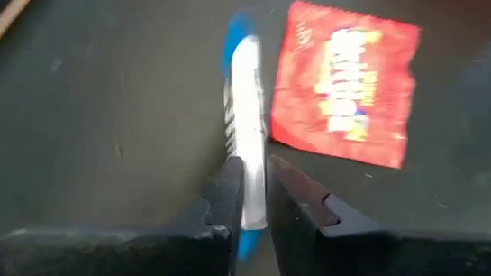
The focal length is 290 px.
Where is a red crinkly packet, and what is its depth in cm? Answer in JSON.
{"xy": [346, 84], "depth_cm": 16.4}
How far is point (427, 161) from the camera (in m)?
0.16
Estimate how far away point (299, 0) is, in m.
0.17
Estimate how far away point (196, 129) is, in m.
0.16
